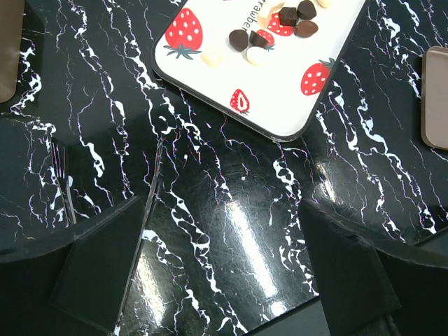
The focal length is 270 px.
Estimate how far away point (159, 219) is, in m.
0.38
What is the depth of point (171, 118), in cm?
40.9
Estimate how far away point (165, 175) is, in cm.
39.3
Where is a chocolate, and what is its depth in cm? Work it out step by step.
Position in the image: (239, 38)
Edges: (238, 29), (238, 50)
Size in the image = 50 - 29 = 21 px
True size ≈ 3.3 cm
Depth = focal length * true size / size in the image = 270 * 3.3 / 21 = 42.4 cm
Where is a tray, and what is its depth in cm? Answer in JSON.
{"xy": [276, 91], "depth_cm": 43.3}
